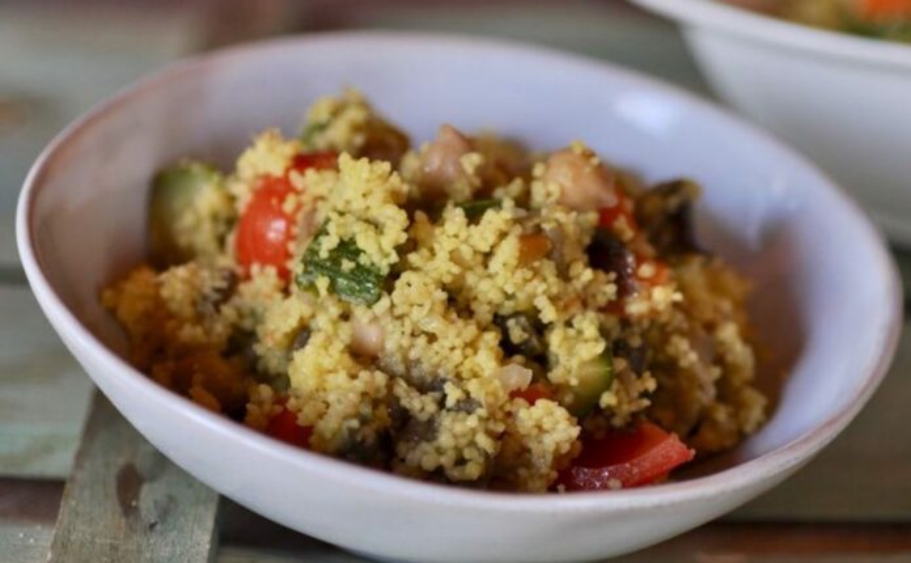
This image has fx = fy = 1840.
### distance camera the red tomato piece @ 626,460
about 12.9 in

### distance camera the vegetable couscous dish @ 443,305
about 12.7 in

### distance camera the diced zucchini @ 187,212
about 14.7 in

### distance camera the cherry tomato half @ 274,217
about 13.8 in

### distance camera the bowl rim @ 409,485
about 11.3 in

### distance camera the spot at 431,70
about 16.7 in

